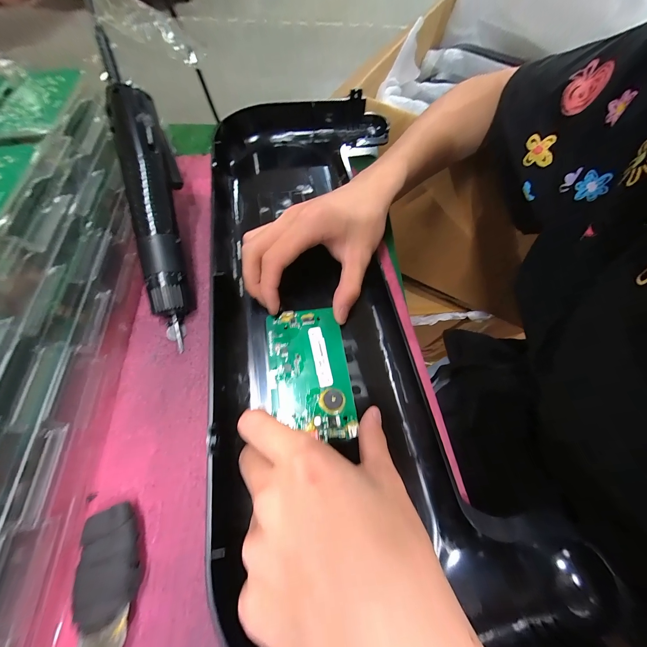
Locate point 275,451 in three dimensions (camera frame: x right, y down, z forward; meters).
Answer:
(-0.024, 0.063, 0.140)

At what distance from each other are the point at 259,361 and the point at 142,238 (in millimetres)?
135

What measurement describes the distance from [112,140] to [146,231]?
90 mm

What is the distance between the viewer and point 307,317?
24.0 cm

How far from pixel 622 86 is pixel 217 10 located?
314 millimetres

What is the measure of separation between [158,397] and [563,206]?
38.0 cm

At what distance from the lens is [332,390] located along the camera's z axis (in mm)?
210

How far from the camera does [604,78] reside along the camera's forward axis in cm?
22.0

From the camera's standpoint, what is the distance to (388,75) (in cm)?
45.9

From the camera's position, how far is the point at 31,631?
15.0cm

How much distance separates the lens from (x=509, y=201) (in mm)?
329

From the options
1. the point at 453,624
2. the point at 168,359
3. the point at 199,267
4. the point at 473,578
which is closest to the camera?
the point at 453,624

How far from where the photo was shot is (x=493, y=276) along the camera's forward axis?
48.1 centimetres

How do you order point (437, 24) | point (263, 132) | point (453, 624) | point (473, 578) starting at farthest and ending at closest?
point (437, 24) → point (263, 132) → point (473, 578) → point (453, 624)

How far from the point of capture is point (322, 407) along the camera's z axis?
8.05 inches

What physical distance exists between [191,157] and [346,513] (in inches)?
15.91

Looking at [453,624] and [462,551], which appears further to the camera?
[462,551]

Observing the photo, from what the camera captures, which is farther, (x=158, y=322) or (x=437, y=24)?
(x=437, y=24)

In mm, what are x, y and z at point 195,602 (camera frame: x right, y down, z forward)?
(-73, 158, 161)

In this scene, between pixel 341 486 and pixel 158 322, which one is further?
pixel 158 322

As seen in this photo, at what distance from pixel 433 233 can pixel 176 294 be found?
418 millimetres

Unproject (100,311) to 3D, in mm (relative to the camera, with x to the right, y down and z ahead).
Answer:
(-171, -9, 217)

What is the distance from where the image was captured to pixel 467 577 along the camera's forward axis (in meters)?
0.162
